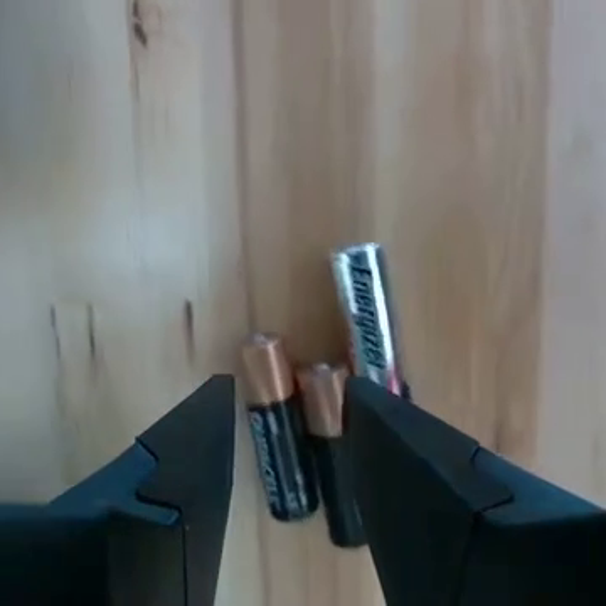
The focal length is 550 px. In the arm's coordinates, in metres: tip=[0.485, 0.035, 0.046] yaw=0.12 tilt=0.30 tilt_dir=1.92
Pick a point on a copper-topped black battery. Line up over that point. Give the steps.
Copper-topped black battery: at (273, 446)
Spot straight below the gripper: (292, 377)
Offset right in the image ≈ -0.004 m
Offset up in the image ≈ -0.018 m
Image right, in the arm's axes = (cos(yaw), sin(yaw)) = (cos(0.12), sin(0.12)) = (0.993, 0.120)
Image up, in the arm's axes = (-sin(yaw), cos(yaw)) = (-0.120, 0.993)
Move = offset right × image right + offset up × image up = -0.004 × (0.993, 0.120) + (-0.018) × (-0.120, 0.993) = (-0.002, -0.018) m
New position = tip + move = (0.485, 0.035) + (-0.002, -0.018) = (0.483, 0.017) m
Distance to move = √((-0.002)² + (-0.018)²) = 0.018 m
Lined up already (within 0.02 m)? 0.018 < 0.02, so yes
